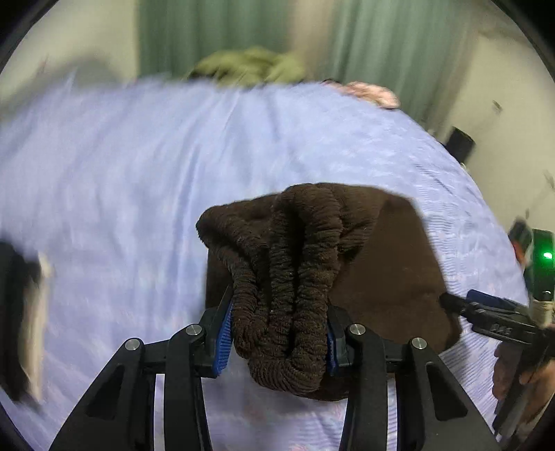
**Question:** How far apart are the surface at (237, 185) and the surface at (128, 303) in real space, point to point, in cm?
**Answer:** Roughly 23.0 centimeters

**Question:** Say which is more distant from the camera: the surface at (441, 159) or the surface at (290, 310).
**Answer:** The surface at (441, 159)

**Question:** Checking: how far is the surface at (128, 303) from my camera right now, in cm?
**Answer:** Roughly 20.1 centimeters

